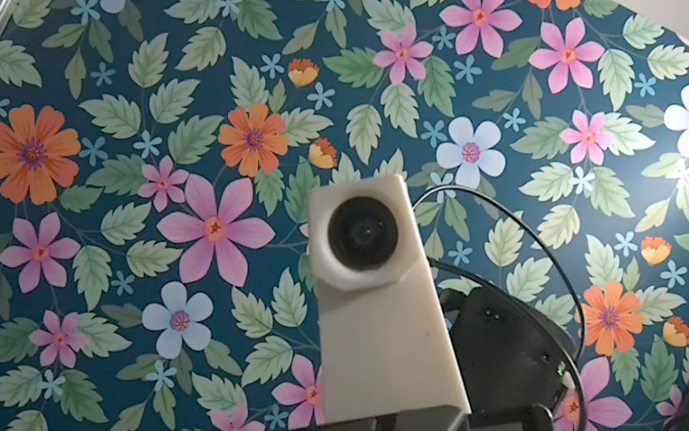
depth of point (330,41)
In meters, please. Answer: 0.794 m.
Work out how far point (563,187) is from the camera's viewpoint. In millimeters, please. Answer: 754 mm.
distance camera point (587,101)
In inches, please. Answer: 30.3 in.
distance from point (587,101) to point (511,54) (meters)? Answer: 0.112 m.
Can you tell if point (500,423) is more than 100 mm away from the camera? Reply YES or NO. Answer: YES.
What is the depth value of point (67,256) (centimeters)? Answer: 76.5 cm.
